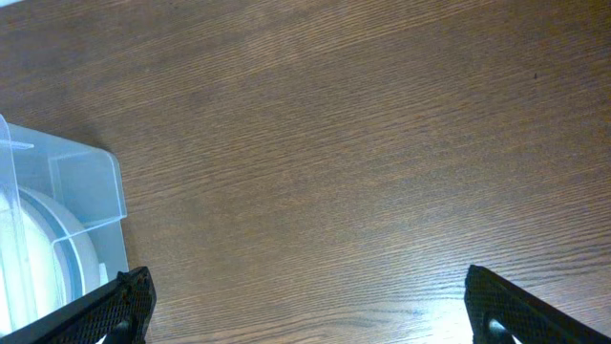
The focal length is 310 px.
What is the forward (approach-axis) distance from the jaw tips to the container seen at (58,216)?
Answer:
161 mm
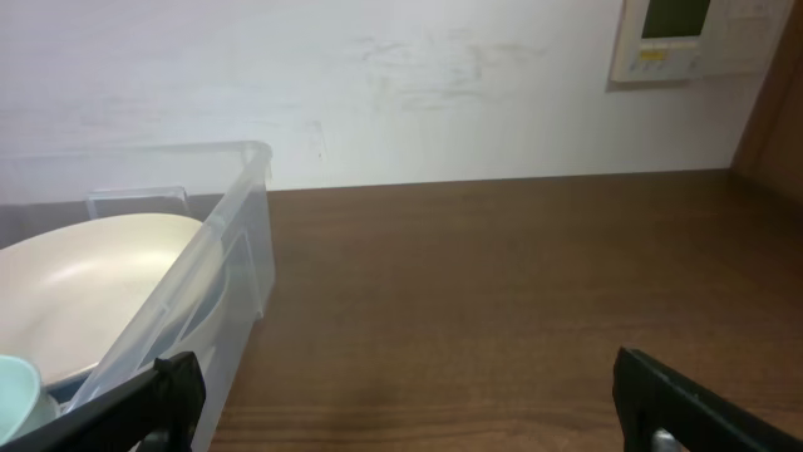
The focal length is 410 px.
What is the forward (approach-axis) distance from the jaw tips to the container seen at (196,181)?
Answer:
301 mm
